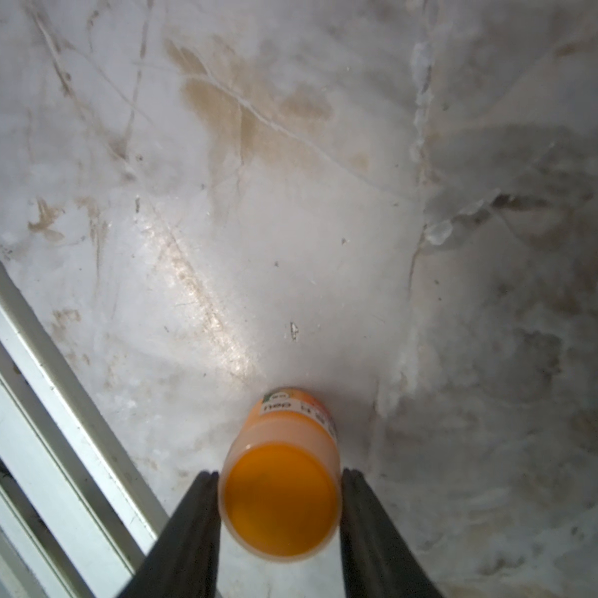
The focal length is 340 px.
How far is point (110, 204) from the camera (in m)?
0.120
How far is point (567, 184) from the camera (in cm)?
10.3
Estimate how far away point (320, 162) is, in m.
0.111
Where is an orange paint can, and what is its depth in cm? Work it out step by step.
Location: (279, 482)
Edges: (221, 474), (340, 474)
Size in the image = 340 - 221 = 119 px
Real size: about 3.0 cm
Distance = focal length * real size / size in the image = 340 * 3.0 / 119 = 8.6 cm
